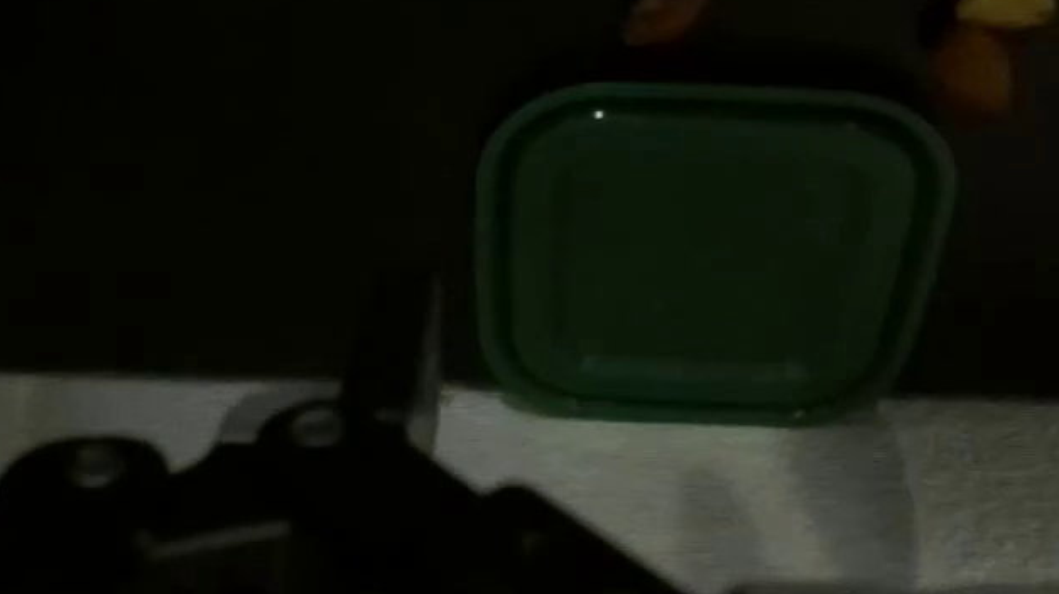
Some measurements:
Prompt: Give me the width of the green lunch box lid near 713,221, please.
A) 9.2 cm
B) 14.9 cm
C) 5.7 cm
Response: A

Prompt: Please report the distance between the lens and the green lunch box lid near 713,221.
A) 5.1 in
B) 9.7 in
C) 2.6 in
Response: B

